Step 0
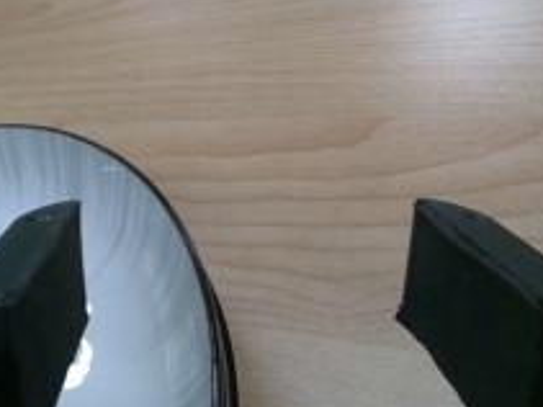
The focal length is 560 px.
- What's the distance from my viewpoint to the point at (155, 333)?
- About 150 mm from the camera.
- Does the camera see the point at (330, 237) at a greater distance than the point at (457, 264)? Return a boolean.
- true
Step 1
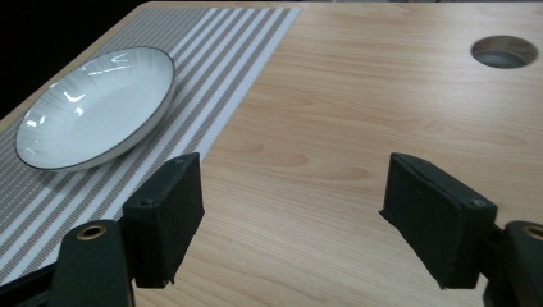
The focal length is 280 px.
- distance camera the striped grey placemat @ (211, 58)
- 344 mm or so.
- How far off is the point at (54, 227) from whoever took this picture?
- That's 245 mm.
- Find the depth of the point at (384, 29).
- Roughly 300 mm.
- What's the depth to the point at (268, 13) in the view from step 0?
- Depth: 258 mm.
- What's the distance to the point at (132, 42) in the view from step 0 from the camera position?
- 263 mm.
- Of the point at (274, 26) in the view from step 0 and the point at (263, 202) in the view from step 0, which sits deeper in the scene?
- The point at (274, 26) in the view from step 0 is deeper.
